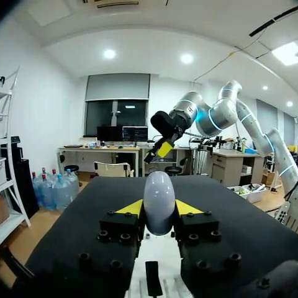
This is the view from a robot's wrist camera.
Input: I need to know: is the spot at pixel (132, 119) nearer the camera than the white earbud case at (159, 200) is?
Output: nope
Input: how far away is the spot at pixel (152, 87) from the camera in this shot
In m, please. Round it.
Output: 2.8
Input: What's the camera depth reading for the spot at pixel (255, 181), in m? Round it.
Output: 1.7
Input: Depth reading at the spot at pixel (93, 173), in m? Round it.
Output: 2.8
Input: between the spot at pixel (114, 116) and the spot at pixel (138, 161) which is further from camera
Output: spot at pixel (114, 116)
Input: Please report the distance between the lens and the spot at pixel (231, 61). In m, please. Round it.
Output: 1.6
